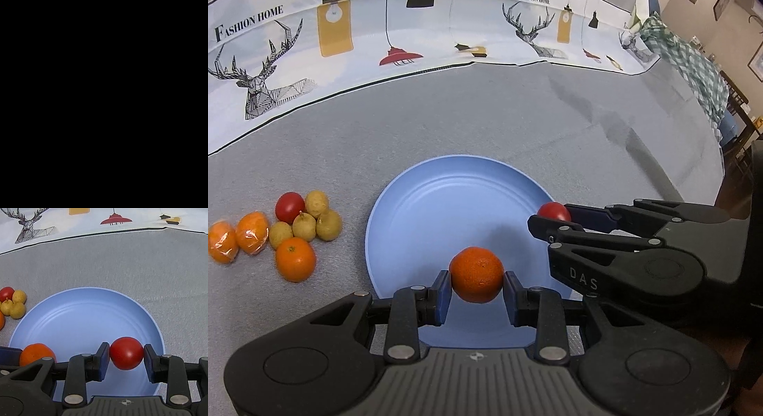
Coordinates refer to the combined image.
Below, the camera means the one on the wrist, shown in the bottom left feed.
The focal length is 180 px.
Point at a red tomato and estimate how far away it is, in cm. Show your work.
Position in the image: (126, 353)
Opposite edges: (126, 336), (126, 370)
Apparent size = 370 - 336 = 34 px
True size ~ 2.7 cm
Depth = focal length * true size / apparent size = 180 * 2.7 / 34 = 14.3 cm
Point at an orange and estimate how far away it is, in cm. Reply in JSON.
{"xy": [36, 353], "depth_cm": 14.6}
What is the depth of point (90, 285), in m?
0.293
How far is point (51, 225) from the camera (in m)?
0.419
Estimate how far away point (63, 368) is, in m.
0.087
